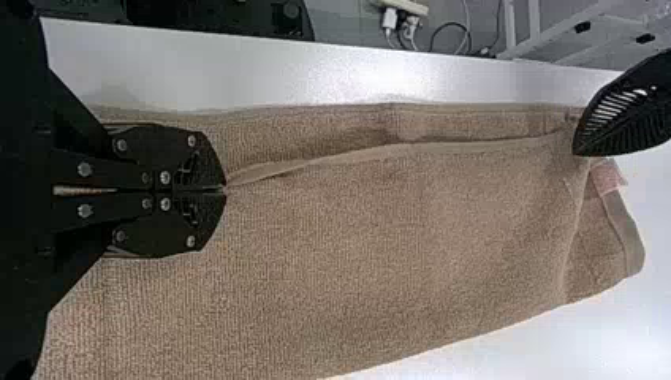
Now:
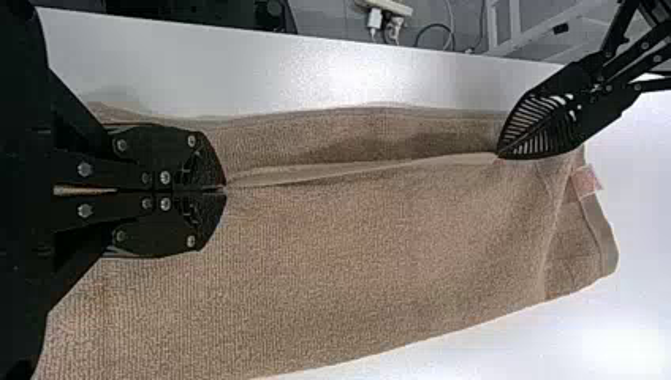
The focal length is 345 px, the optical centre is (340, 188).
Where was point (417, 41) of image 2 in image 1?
[432, 41]
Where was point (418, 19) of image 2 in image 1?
[434, 19]
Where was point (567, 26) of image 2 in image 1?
[589, 24]
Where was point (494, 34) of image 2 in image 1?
[512, 33]
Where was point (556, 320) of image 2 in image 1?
[576, 326]
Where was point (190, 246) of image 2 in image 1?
on the gripper
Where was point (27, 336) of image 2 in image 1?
on the gripper
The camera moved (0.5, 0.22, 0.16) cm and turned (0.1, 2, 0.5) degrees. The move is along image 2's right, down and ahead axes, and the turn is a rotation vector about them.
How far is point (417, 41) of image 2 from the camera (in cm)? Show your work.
Match in image 1: (432, 41)
Lens distortion: small
Without the rotation = (432, 41) rotated by (-0.1, -2, -0.5) degrees = (418, 42)
Disparity in x = 418 - 417 = 1 px, too small to triangulate
Depth ≈ 125.2 cm
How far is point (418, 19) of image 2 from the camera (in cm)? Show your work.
Match in image 1: (434, 19)
Lens distortion: small
Without the rotation = (434, 19) rotated by (-0.1, -2, -0.5) degrees = (420, 20)
Disparity in x = 420 - 418 = 2 px, too small to triangulate
Depth ≈ 126.1 cm
